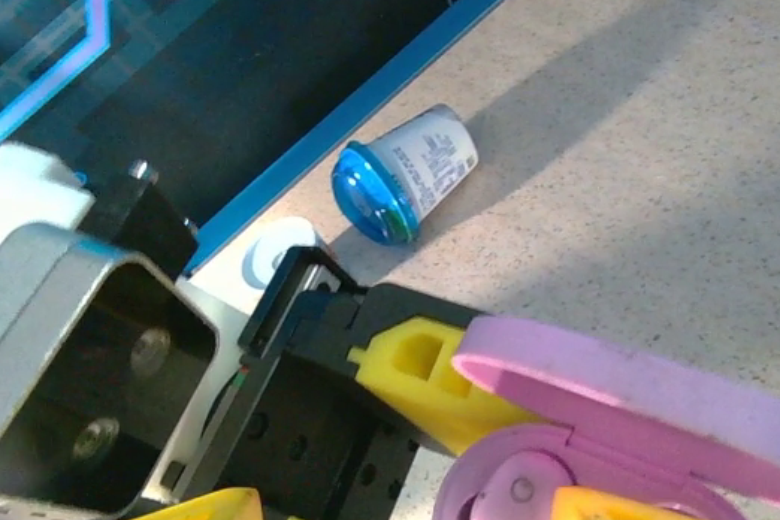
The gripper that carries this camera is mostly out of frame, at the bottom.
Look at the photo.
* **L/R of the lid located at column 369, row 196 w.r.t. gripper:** left
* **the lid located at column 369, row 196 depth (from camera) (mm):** 487
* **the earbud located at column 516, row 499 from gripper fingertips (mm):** 24
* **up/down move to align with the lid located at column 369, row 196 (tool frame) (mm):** 66 down
